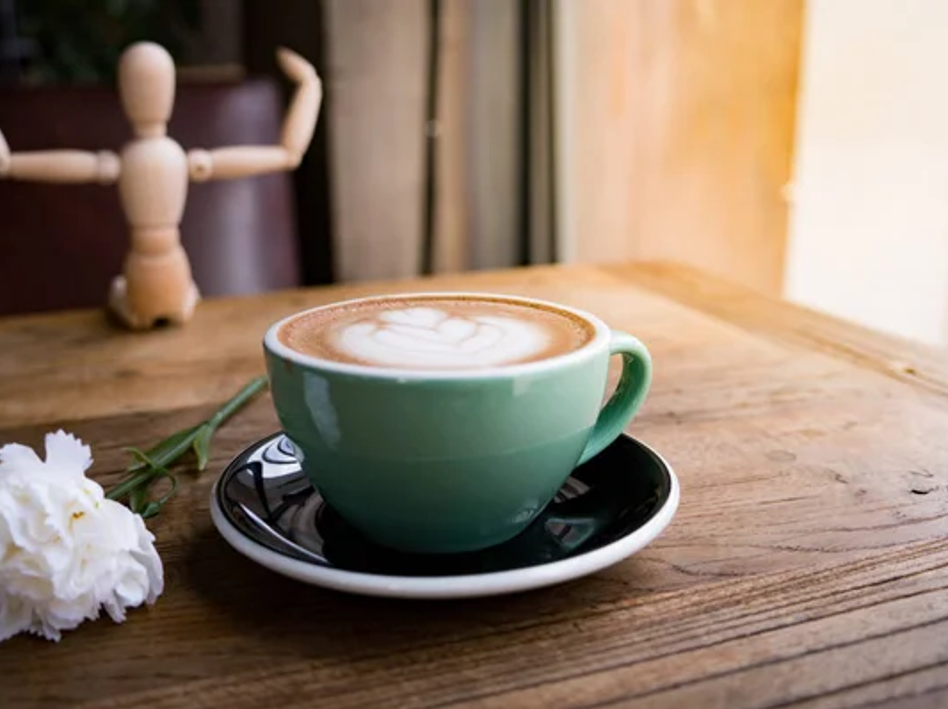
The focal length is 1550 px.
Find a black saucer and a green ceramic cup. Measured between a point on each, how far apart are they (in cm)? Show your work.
Black saucer: pixel (546, 541), depth ≈ 50.0 cm
Green ceramic cup: pixel (452, 436), depth ≈ 46.4 cm
Difference across the image ≈ 4.7 cm
Depth difference = 50.0 − 46.4 = 3.6 cm
Straight-line distance = √(difference across the image² + depth difference²) = √(4.7² + 3.6²) = 5.9 cm
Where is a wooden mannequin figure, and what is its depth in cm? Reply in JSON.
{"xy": [144, 171], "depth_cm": 81.5}
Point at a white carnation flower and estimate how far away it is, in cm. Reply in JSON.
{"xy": [45, 544], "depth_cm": 46.1}
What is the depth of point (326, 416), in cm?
47.3
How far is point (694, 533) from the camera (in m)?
0.520
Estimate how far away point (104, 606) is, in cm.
47.2
